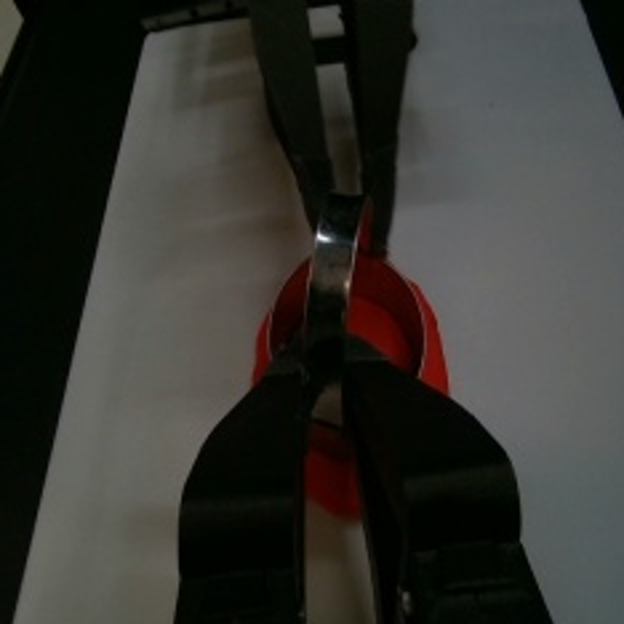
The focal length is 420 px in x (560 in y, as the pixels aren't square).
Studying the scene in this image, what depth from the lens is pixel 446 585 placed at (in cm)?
6.7

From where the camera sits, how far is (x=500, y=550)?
7.0 cm

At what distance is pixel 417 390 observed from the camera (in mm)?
100

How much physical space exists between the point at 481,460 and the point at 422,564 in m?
0.02

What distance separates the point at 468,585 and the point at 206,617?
1.66 inches

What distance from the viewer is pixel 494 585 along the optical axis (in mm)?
67

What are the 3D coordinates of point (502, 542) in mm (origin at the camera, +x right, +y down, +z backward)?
(33, 30, -71)

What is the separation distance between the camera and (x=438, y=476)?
0.07 metres

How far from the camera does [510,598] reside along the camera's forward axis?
0.214 feet

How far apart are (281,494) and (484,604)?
35 mm

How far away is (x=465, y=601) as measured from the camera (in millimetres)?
66

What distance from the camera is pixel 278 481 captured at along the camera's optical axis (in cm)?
7.4

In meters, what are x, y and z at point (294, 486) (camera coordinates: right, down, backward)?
(-0.003, 0.023, -0.073)

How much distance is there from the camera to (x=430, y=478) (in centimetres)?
7.2

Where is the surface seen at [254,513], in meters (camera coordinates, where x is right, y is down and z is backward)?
(-0.010, 0.026, -0.071)
